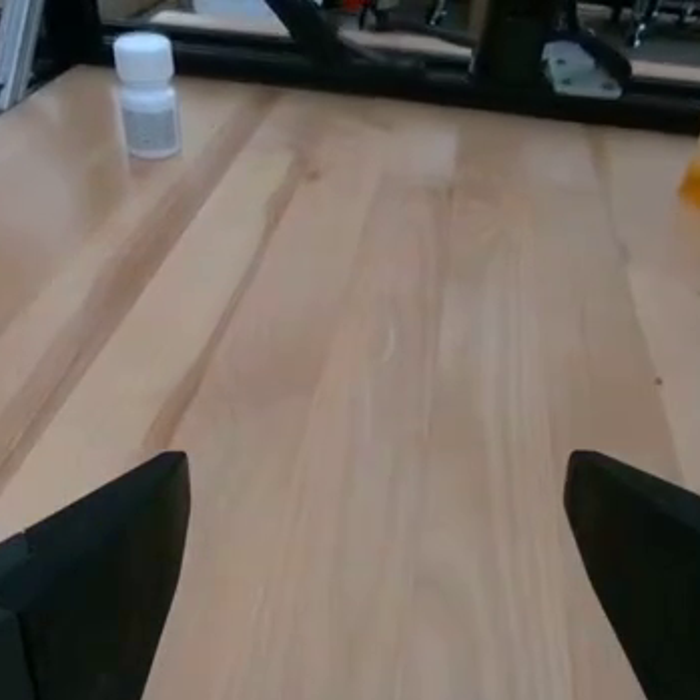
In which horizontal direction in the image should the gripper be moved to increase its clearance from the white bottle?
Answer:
right
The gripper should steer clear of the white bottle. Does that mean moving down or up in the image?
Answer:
down
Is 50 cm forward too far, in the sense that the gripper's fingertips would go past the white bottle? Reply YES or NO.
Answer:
YES
